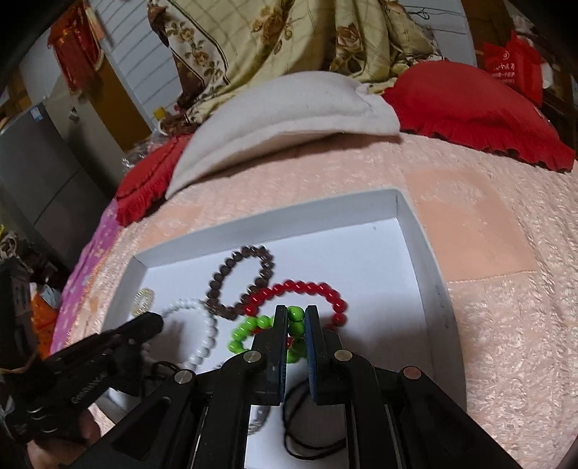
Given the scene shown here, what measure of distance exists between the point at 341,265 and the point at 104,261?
54.2 centimetres

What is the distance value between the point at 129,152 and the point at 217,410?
106.9cm

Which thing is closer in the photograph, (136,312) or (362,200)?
(362,200)

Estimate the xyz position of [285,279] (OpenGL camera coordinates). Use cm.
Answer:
(-0.4, -1.9, -18.3)

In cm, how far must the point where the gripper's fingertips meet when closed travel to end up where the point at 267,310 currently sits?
4.6

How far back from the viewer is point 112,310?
21.6cm

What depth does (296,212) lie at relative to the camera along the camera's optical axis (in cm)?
18.9

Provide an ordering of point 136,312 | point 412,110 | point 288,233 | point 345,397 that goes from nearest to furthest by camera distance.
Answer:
point 345,397
point 288,233
point 136,312
point 412,110

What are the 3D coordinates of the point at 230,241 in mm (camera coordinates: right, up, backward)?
(-61, 15, -219)

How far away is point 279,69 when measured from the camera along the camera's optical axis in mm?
554

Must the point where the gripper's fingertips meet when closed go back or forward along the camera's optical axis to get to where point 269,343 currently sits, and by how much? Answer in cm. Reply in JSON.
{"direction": "back", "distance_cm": 3.9}

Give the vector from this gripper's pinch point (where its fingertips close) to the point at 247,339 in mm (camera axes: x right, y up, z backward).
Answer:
(-34, -26, -28)

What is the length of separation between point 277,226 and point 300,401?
0.476 ft

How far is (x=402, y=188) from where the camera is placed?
0.644 ft

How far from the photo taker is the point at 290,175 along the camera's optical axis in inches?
11.17

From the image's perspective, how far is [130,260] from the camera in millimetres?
255

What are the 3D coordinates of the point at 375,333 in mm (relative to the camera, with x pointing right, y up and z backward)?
(54, -50, -131)

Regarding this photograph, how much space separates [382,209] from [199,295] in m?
0.188

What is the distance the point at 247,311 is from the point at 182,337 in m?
0.078

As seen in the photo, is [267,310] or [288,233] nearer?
[267,310]

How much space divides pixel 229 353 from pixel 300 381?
0.062m

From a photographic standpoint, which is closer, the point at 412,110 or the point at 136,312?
the point at 136,312

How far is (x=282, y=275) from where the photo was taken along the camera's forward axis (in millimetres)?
186

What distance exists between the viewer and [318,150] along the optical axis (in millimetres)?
301

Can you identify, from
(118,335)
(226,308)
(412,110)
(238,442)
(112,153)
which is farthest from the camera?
(112,153)

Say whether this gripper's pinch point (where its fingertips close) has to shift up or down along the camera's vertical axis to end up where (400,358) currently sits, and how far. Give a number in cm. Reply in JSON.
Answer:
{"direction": "down", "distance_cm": 2.7}

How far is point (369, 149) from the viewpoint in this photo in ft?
0.835
